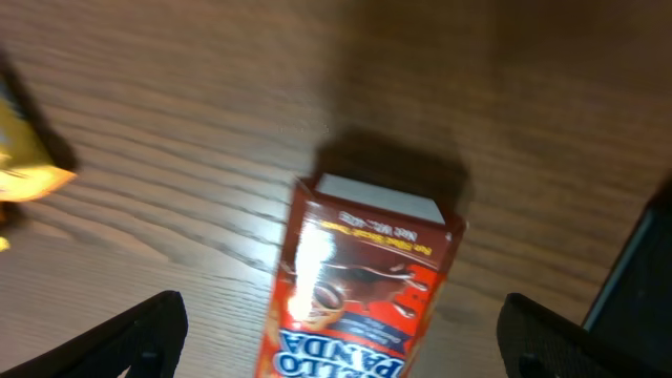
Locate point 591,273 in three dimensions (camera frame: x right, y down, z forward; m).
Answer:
(0.130, 0.043, 0.173)

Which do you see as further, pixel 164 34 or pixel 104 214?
pixel 104 214

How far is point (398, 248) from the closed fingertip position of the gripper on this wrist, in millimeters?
48

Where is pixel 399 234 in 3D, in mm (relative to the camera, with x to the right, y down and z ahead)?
(24, 18, 134)

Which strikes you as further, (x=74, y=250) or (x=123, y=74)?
(x=74, y=250)

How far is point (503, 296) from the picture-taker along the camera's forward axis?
183mm

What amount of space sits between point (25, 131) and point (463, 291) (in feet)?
0.816

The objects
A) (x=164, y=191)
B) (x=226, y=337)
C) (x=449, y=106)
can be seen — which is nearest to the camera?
(x=449, y=106)

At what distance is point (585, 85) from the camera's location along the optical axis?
149mm

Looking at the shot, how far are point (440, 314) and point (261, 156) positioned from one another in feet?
0.429

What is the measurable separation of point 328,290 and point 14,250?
211mm

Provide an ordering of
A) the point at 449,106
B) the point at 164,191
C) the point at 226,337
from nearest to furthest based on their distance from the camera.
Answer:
the point at 449,106, the point at 164,191, the point at 226,337

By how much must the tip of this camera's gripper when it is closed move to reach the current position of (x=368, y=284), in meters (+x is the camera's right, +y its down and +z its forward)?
(0.013, 0.005, 0.046)

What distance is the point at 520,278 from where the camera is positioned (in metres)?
0.179

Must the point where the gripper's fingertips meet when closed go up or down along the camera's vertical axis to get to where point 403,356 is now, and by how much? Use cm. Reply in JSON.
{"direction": "down", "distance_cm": 4.0}

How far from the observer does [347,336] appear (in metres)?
0.150

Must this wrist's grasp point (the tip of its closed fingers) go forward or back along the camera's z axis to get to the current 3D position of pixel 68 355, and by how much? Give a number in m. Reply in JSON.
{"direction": "back", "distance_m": 0.036}

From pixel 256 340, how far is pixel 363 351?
8.8 cm

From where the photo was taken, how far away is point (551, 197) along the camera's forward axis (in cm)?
16.5

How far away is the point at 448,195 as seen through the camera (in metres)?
0.170

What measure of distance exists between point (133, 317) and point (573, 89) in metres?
0.183

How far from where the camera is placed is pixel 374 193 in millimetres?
155

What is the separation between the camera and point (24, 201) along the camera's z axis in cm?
20.0

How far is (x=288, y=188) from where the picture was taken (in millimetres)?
179

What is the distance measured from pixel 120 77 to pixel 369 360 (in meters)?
0.184

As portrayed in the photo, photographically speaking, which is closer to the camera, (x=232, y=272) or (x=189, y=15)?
(x=189, y=15)

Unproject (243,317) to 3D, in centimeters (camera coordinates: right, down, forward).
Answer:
(-5.8, 7.8, 20.7)
